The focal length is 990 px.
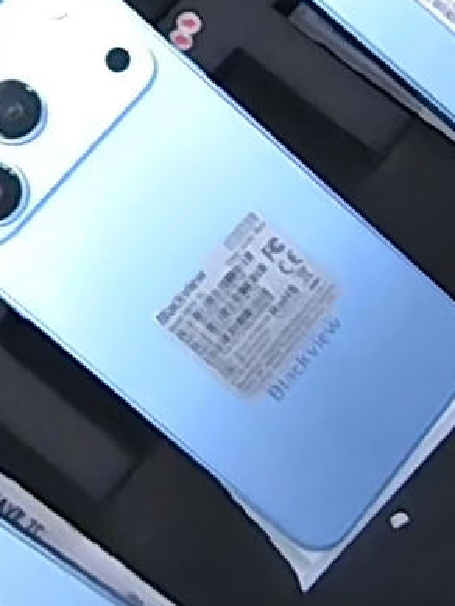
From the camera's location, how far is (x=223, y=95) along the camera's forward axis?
0.850 ft

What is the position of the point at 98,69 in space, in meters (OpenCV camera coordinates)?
(-0.033, -0.060, 0.253)

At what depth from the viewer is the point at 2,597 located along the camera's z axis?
0.26 metres

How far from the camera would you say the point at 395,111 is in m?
0.27

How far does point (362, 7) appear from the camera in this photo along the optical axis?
0.26 metres

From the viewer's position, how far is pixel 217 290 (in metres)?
0.26

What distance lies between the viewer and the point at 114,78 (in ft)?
0.83

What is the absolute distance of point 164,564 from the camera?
28.1cm

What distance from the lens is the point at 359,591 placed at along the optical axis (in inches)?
10.85

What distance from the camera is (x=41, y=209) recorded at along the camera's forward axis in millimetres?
253

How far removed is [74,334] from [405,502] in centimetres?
10.2

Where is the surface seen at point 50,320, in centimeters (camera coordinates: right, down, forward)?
(-4.4, 0.4, 25.6)

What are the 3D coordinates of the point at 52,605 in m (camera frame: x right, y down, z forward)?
(-0.043, 0.074, 0.262)
